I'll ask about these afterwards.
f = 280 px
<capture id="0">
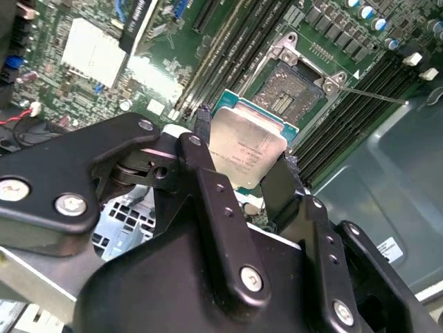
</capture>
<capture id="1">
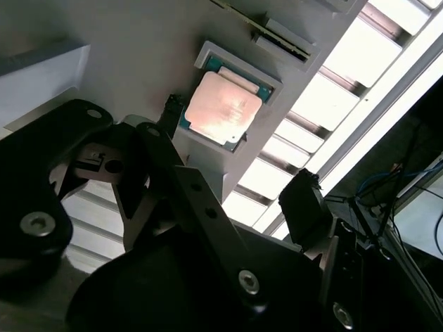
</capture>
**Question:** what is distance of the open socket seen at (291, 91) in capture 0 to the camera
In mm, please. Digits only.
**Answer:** 241

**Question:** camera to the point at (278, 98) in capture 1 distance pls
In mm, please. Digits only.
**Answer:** 197

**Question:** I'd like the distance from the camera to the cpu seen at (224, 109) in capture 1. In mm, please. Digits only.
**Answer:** 188

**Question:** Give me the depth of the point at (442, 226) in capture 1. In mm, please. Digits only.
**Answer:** 1213

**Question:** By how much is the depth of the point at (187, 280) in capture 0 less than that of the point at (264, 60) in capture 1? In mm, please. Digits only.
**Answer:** 122

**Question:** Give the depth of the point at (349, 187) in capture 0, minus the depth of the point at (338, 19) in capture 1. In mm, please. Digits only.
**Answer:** 86

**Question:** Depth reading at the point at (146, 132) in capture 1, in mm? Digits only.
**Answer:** 107

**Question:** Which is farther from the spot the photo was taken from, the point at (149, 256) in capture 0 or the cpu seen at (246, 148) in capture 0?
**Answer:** cpu seen at (246, 148) in capture 0

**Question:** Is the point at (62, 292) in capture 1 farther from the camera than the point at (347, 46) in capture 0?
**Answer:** No

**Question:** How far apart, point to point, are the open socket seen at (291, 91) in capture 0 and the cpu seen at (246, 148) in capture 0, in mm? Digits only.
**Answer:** 120

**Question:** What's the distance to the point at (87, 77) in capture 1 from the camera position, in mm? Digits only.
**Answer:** 195

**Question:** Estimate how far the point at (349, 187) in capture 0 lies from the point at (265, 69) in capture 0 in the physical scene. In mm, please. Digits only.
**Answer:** 133

